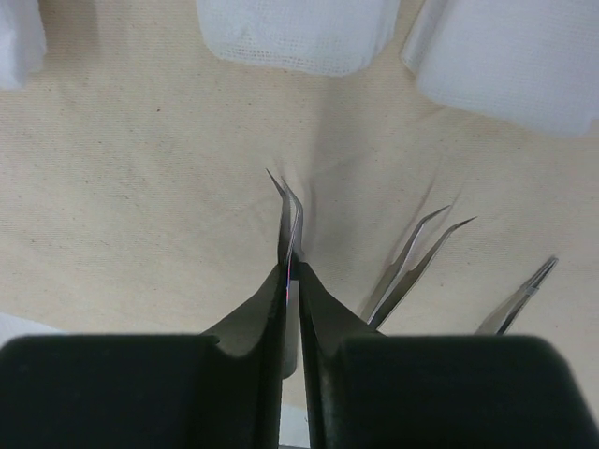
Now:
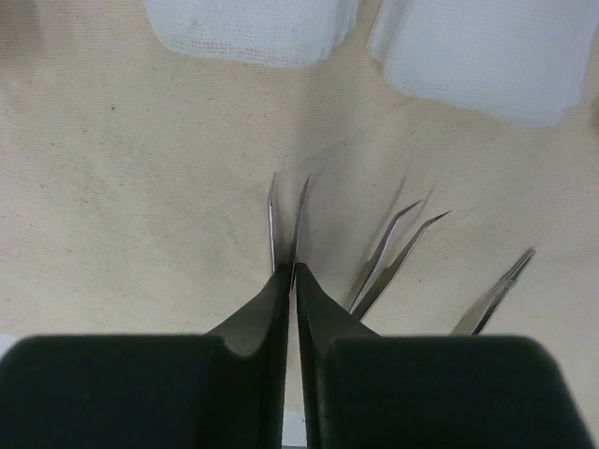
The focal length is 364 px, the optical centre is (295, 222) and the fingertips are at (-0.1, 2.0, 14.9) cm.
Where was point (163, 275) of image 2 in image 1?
[194, 270]
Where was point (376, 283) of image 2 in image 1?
[399, 286]
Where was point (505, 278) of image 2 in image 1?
[527, 285]
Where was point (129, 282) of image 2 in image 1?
[160, 277]
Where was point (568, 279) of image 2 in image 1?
[590, 288]
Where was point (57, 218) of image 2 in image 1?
[98, 212]
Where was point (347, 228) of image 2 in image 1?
[374, 232]
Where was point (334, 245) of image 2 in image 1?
[360, 248]
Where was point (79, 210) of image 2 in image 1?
[119, 206]
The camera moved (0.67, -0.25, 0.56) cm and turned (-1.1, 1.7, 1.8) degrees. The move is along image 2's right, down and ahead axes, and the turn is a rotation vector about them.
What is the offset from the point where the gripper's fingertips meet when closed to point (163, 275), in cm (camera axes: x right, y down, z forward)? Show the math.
In image 1: (194, 270)
Lens distortion: small
Corrected for the turn = (194, 270) rotated by (1.1, -1.7, -1.8) degrees = (184, 267)
Parallax in x = 184 - 163 = 21 px
Pixels from centre = 184 - 295 = -111 px
Depth = (focal length × move right - pixels from centre × move ahead) / parallax = (364 × 0.67 - (-111) × 0.56) / 21 = (243.88 - (-62.16)) / 21 = 306.04 / 21 = 14.6 cm
Right of the camera = (x - centre x) × depth / focal length = (163 - 295) × 14.6 / 364 = -5.3 cm
Down from the camera = (y - centre y) × depth / focal length = (275 - 222) × 14.6 / 364 = 2.1 cm
From the fingertips = (right, down, depth) - fingertips = (-5.3, 2.1, 14.6) - (-0.1, 2.0, 14.9) = (-5.2, 0.1, -0.3) cm
Is that point where the fingertips would close? no
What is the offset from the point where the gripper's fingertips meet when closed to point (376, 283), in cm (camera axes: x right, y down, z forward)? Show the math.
In image 1: (399, 286)
Lens distortion: small
Corrected for the turn = (399, 286) rotated by (1.1, -1.7, -1.8) degrees = (389, 275)
Parallax in x = 389 - 376 = 13 px
Pixels from centre = 389 - 295 = 94 px
Depth = (focal length × move right - pixels from centre × move ahead) / parallax = (364 × 0.67 - 94 × 0.56) / 13 = (243.88 - 52.64) / 13 = 191.24 / 13 = 14.7 cm
Right of the camera = (x - centre x) × depth / focal length = (376 - 295) × 14.7 / 364 = 3.3 cm
Down from the camera = (y - centre y) × depth / focal length = (283 - 222) × 14.7 / 364 = 2.5 cm
From the fingertips = (right, down, depth) - fingertips = (3.3, 2.5, 14.7) - (-0.1, 2.0, 14.9) = (3.4, 0.5, -0.2) cm
Is that point where the fingertips would close? maybe
